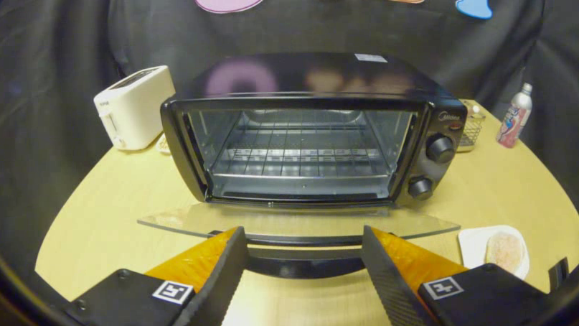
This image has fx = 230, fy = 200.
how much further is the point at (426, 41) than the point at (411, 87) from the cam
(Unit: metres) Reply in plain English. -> The difference in camera distance, the point at (426, 41) minus the point at (411, 87), is 0.31 m.
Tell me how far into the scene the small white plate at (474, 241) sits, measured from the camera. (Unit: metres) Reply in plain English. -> The z-distance from the camera to the small white plate at (474, 241) is 0.25 m.
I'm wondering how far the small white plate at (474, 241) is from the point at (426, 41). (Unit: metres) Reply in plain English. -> A straight line from the point at (426, 41) to the small white plate at (474, 241) would be 0.65 m long.
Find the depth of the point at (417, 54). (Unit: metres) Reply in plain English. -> The photo places the point at (417, 54) at a depth of 0.58 m.
